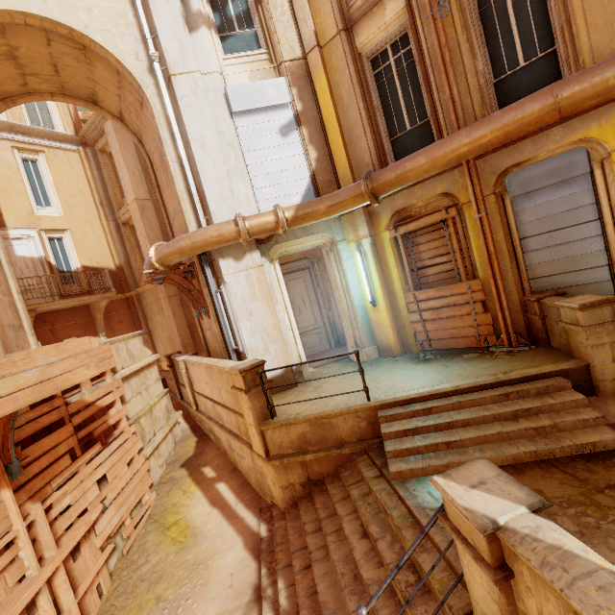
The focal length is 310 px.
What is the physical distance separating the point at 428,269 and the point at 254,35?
24.7 feet

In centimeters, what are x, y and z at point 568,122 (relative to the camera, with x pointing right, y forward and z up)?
(442, 521, 313)

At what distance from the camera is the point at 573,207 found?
5.59 metres

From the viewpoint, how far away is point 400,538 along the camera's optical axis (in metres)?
3.83

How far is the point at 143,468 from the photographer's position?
25.0 feet

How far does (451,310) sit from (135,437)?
8.21 meters

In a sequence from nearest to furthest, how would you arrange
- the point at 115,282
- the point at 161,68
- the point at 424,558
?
the point at 424,558 < the point at 161,68 < the point at 115,282

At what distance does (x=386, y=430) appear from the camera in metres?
5.04

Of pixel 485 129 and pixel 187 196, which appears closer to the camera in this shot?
pixel 485 129

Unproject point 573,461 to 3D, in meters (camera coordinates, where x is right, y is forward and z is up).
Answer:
(3.38, 3.91, -1.96)

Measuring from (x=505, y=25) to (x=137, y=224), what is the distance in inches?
594

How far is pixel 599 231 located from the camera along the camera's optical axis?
5453 mm

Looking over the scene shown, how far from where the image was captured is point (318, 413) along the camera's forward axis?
5.73 meters

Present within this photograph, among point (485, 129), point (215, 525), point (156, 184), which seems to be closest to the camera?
point (485, 129)

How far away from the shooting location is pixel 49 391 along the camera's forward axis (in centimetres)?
373

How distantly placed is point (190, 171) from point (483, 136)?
6.19 meters

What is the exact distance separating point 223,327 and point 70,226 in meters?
13.2

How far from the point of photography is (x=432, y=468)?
4340 millimetres

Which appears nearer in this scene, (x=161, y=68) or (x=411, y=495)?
(x=411, y=495)

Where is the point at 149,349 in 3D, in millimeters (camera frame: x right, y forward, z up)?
(-5305, 10320, -1403)

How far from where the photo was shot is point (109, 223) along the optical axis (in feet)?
53.8

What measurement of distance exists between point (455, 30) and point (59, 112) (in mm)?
18960

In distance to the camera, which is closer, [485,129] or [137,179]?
[485,129]
